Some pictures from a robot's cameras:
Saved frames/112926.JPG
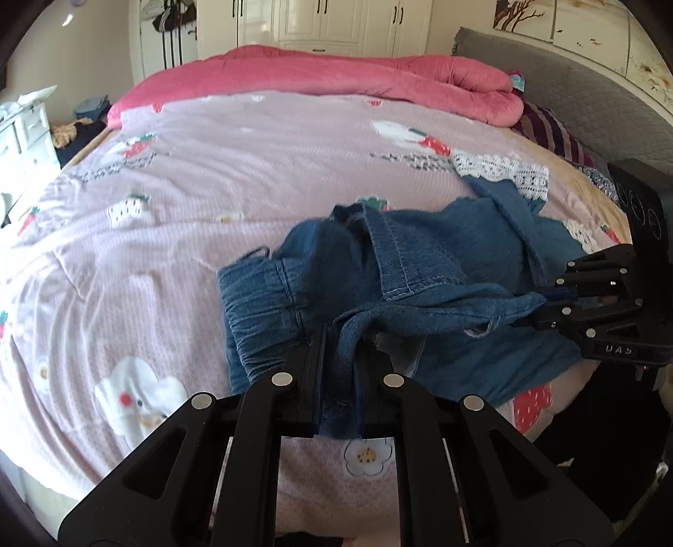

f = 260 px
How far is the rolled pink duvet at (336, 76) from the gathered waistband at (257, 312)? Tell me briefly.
Straight line: 70.6 cm.
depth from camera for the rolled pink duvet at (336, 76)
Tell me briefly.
Approximately 56.8 cm.
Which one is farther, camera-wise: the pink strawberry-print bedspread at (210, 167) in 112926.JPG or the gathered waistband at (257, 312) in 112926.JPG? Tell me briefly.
the pink strawberry-print bedspread
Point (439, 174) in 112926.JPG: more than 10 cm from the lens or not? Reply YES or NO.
YES.
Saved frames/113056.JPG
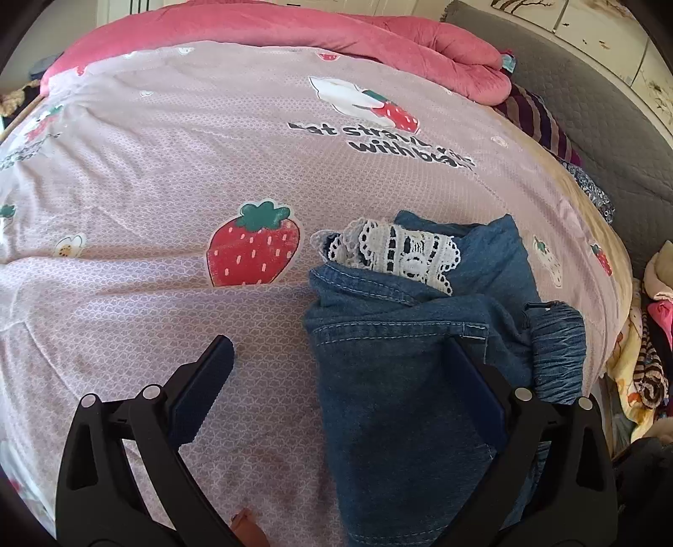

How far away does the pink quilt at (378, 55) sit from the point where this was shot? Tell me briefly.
Maybe 46.2 cm.
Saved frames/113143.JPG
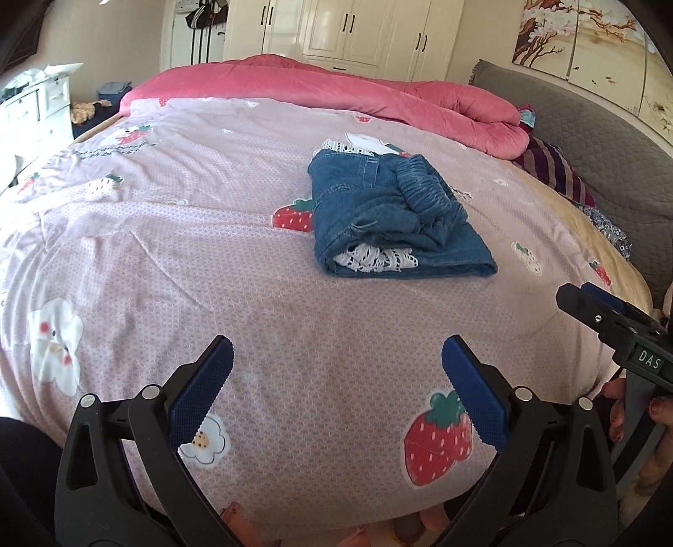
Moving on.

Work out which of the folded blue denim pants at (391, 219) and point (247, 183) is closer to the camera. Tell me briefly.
The folded blue denim pants at (391, 219) is nearer the lens.
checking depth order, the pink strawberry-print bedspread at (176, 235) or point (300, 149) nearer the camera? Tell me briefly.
The pink strawberry-print bedspread at (176, 235) is closer.
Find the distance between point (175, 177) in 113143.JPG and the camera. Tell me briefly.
Roughly 28.3 cm.
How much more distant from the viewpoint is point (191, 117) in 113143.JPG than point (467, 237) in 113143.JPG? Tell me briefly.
Just about 22.0 cm.
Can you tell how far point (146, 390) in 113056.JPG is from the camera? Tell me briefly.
It's about 6.1 cm away.
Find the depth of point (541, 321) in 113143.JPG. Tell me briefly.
20.3 cm or so.
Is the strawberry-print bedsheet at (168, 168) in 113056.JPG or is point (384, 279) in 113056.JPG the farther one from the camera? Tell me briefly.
The strawberry-print bedsheet at (168, 168) in 113056.JPG.
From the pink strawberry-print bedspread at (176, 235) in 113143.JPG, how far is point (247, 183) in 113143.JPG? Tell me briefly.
Estimated: 12.0 cm.
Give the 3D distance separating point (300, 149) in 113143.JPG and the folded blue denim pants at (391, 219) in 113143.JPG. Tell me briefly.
The distance is about 27.0 cm.
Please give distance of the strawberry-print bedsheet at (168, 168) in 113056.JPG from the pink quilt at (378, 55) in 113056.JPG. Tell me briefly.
I'd say 57.9 cm.
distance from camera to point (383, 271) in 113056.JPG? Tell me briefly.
11.1 cm or so.
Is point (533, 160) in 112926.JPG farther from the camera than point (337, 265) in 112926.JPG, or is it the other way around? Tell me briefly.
Point (533, 160) in 112926.JPG, it's more distant.
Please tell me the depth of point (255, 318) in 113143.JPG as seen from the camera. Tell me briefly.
Approximately 16.9 cm.
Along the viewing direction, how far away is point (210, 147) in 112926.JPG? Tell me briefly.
The camera is 34.8 cm from point (210, 147) in 112926.JPG.
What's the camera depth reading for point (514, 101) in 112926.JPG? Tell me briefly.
That's 78.1 cm.
